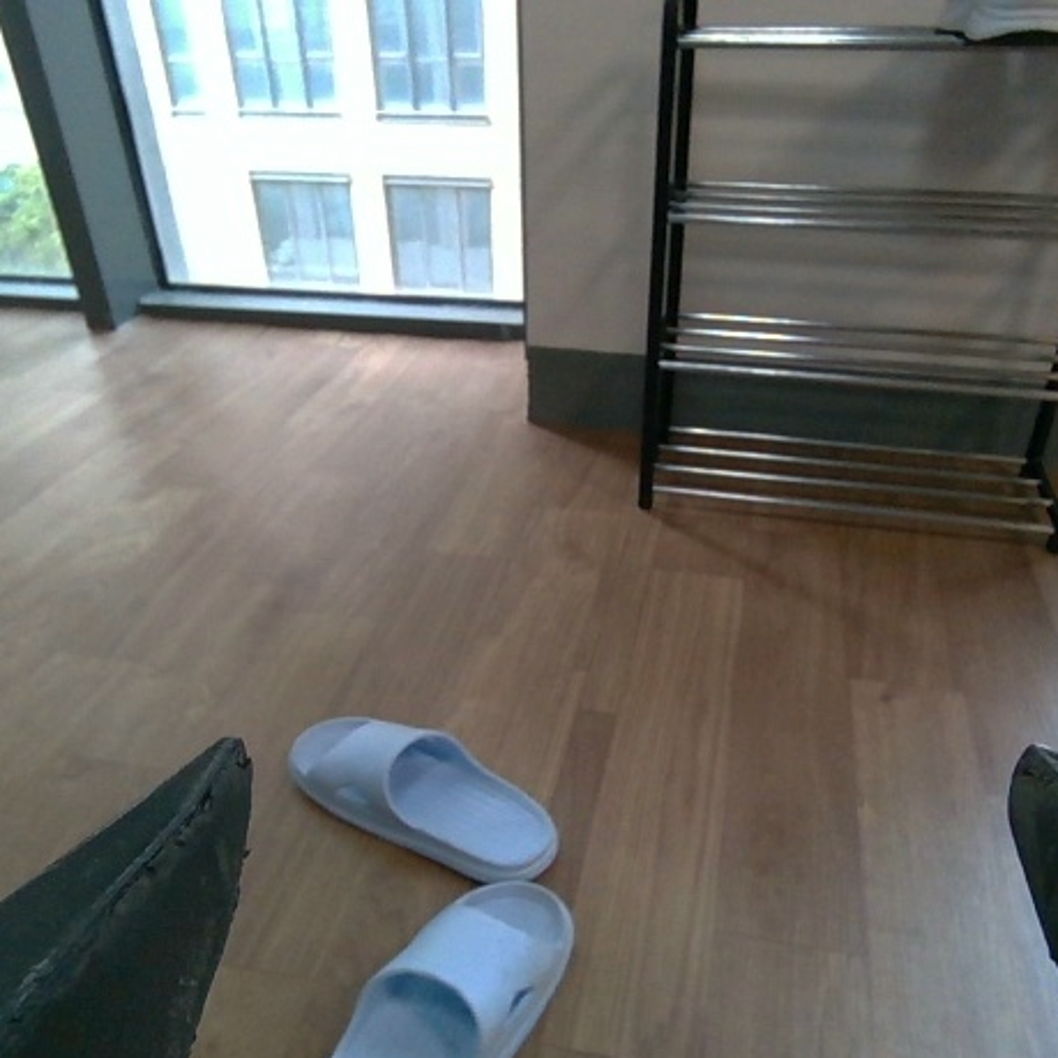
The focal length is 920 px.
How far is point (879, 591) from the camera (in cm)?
102.3
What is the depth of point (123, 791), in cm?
77.1
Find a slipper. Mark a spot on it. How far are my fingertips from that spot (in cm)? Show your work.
Where the fingertips would meet: pixel (628, 770), depth ≈ 10.0 cm
Slipper: pixel (409, 784), depth ≈ 73.0 cm
Forward = object depth - fingertip depth = 73.0 - 10.0 = 63.0 cm
Right of the fingertips ≈ -12.5 cm
Down from the fingertips ≈ 15.3 cm
Total distance = sqrt(forward^2 + right^2 + down^2) = sqrt(63.0^2 + (-12.5)^2 + 15.3^2) = 66.0 cm
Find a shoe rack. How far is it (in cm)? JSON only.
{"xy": [978, 494], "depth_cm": 119.9}
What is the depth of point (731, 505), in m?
1.182
